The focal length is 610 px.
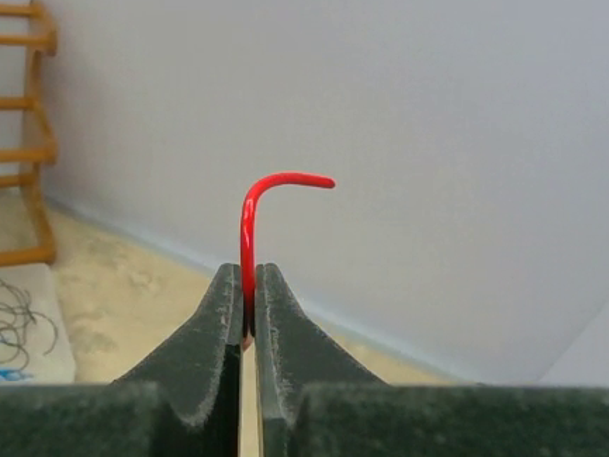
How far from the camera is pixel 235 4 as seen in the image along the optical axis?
2.299ft

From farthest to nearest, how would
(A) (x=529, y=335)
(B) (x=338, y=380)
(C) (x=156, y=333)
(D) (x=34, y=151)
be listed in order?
(A) (x=529, y=335)
(C) (x=156, y=333)
(D) (x=34, y=151)
(B) (x=338, y=380)

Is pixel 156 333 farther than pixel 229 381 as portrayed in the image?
Yes

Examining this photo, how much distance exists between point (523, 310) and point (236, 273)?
76.9 centimetres

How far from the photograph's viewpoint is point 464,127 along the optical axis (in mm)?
718

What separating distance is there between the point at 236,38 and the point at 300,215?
0.825 ft

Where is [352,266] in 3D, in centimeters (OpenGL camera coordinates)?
(6.4, -5.2, -86.3)

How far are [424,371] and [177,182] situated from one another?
44.5 cm

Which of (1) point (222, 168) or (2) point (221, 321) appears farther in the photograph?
(1) point (222, 168)

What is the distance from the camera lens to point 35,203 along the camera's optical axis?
84.0 cm

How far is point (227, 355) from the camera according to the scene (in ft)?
0.29

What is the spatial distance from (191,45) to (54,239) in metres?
0.32

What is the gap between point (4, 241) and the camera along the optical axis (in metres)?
0.81

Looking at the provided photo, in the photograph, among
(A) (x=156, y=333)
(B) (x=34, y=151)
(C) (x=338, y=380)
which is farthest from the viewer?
(A) (x=156, y=333)

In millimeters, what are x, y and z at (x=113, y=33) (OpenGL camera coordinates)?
(-245, 250, -756)

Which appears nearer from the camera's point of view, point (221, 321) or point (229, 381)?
point (229, 381)

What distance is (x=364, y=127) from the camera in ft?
2.45

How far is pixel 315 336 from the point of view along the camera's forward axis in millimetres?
97

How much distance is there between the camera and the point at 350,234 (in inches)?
32.88

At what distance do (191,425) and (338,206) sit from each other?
2.541ft

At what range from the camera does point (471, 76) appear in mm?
685

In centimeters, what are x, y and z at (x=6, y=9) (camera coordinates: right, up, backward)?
(-36.9, 27.1, -71.6)

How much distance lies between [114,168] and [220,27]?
278 millimetres
